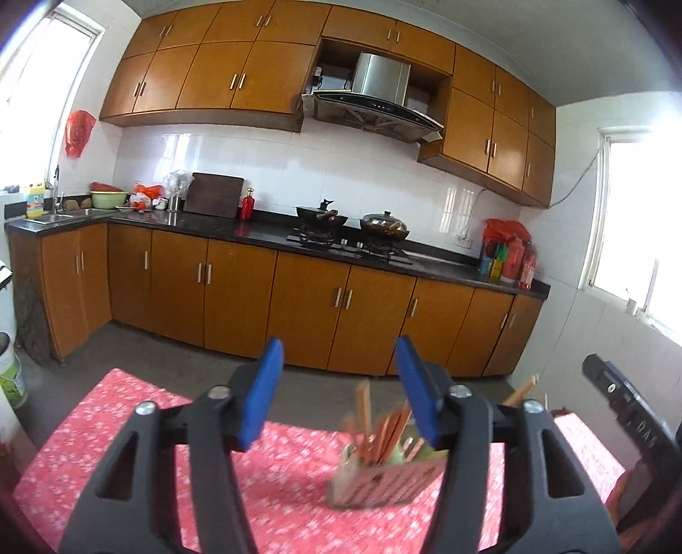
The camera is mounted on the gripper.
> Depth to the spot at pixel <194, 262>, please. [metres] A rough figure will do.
1.25 m.
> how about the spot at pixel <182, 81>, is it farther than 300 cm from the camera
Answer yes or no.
No.
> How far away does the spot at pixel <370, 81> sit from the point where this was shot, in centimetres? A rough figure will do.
130 cm.
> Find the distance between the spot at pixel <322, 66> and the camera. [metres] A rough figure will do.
1.47 m.
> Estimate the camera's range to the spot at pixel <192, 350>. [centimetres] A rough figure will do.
140 cm.
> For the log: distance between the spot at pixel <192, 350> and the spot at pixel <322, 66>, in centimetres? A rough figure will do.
217 cm.
